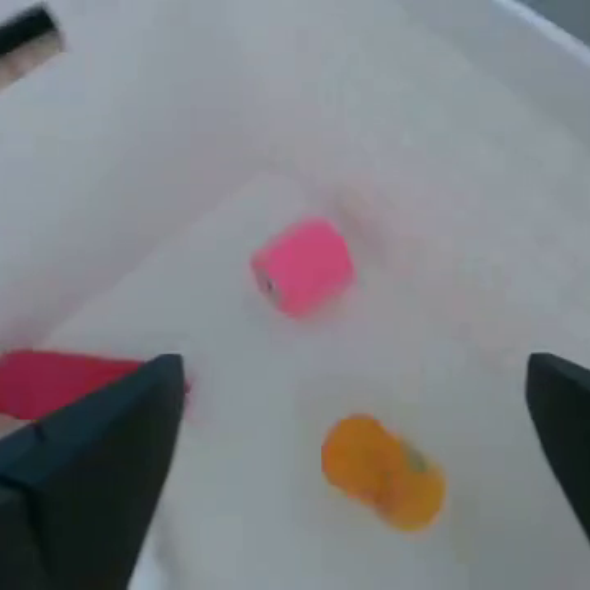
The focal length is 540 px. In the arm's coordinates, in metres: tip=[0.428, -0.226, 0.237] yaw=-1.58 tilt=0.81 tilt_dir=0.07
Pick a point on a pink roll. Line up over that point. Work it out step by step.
Pink roll: at (302, 267)
Going straight down, the gripper lands at: (367, 493)
Error right in the image ≈ -0.037 m
Error up in the image ≈ 0.132 m
Image right, in the arm's axes = (cos(yaw), sin(yaw)) = (cos(-1.58), sin(-1.58)) = (-0.009, -1.000)
Image up, in the arm's axes = (-sin(yaw), cos(yaw)) = (1.000, -0.009)
Move = error right * image right + error up * image up = -0.037 * (-0.009, -1.000) + 0.132 * (1.000, -0.009) = (0.132, 0.036) m
New position = tip + move = (0.428, -0.226) + (0.132, 0.036) = (0.560, -0.190) m
Length of the move = sqrt(0.132^2 + 0.036^2) = 0.137 m
Lined up to begin with (within 0.02 m)? 0.137 >= 0.02, so no
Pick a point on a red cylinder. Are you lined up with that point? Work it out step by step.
Red cylinder: at (51, 382)
Going straight down, the gripper lands at: (367, 493)
Error right in the image ≈ -0.196 m
Error up in the image ≈ 0.063 m
Image right, in the arm's axes = (cos(yaw), sin(yaw)) = (cos(-1.58), sin(-1.58)) = (-0.009, -1.000)
Image up, in the arm's axes = (-sin(yaw), cos(yaw)) = (1.000, -0.009)
Move = error right * image right + error up * image up = -0.196 * (-0.009, -1.000) + 0.063 * (1.000, -0.009) = (0.065, 0.195) m
New position = tip + move = (0.428, -0.226) + (0.065, 0.195) = (0.493, -0.031) m
Length of the move = sqrt(0.065^2 + 0.195^2) = 0.206 m
Lined up (within 0.02 m)? 0.206 >= 0.02, so no
